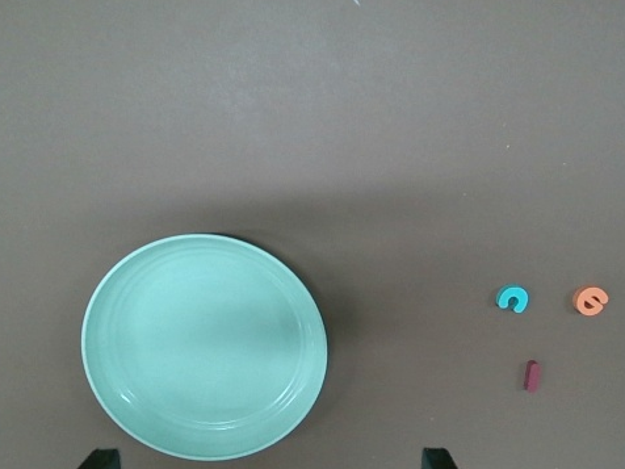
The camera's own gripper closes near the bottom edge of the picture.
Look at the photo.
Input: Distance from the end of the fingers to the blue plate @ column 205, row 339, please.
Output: 275 millimeters
